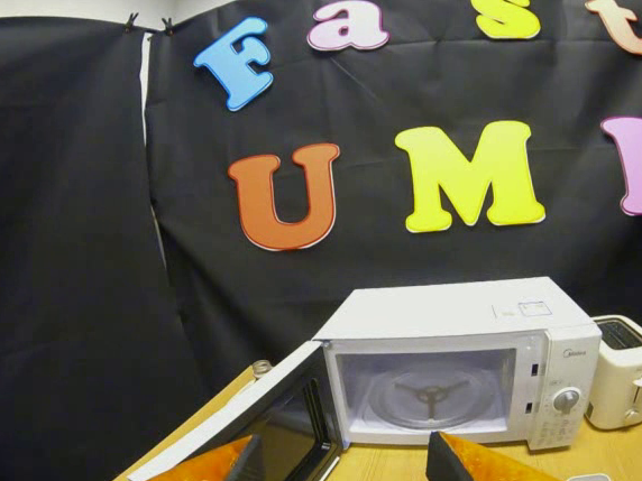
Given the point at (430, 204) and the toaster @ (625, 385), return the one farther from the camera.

The point at (430, 204)

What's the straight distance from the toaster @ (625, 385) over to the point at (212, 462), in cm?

56.5 cm

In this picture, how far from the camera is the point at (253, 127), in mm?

920 mm

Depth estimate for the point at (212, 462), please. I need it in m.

0.104 m

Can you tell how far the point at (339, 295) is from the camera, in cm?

87.8 cm

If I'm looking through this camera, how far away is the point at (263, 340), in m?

0.938 m

